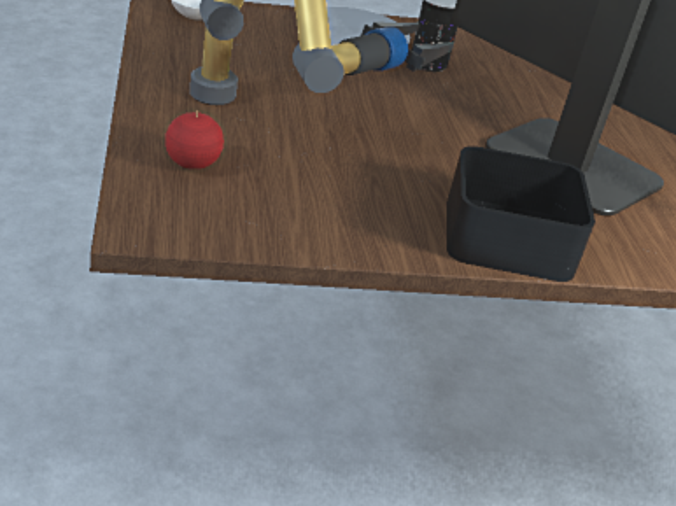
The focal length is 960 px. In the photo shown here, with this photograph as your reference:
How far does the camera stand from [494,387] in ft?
6.772

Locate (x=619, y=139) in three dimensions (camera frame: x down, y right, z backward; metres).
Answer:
(-0.178, 0.437, -1.531)

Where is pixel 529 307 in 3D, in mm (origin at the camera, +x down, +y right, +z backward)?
(126, 448, -2310)

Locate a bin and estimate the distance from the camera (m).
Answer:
[517,233], 1.157 m

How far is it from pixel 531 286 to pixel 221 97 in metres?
0.529

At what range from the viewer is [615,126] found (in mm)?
1564

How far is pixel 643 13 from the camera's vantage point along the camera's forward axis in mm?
1265

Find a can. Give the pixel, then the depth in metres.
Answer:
(436, 25), 1.570 metres

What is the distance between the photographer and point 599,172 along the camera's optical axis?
1412 millimetres

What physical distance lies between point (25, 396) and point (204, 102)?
75.5 centimetres

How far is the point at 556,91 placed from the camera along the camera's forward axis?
163.7cm

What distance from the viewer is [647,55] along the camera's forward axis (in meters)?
1.291

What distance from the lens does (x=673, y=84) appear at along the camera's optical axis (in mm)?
1279

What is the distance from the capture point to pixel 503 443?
193.8 cm
